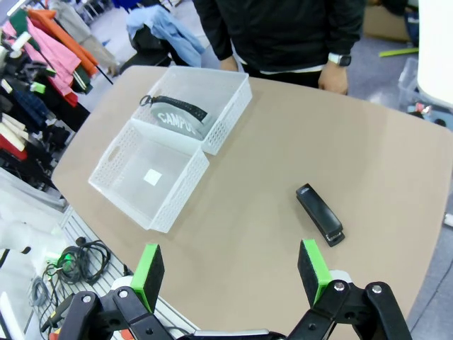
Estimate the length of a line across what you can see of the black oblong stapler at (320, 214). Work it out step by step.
Actual size ≈ 3.4 cm
Edges: (312, 220), (329, 208)
Apparent size = √((329 - 312)² + (220 - 208)²) = 21 px
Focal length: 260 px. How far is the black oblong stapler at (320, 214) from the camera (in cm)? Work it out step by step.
Depth = focal length × actual size / apparent size = 260 × 3.4 / 21 = 42.1 cm
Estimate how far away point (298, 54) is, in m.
0.650
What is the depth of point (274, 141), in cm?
56.5
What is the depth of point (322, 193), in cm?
47.1
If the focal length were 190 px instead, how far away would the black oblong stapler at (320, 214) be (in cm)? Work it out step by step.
Depth = focal length × actual size / apparent size = 190 × 3.4 / 21 = 30.8 cm
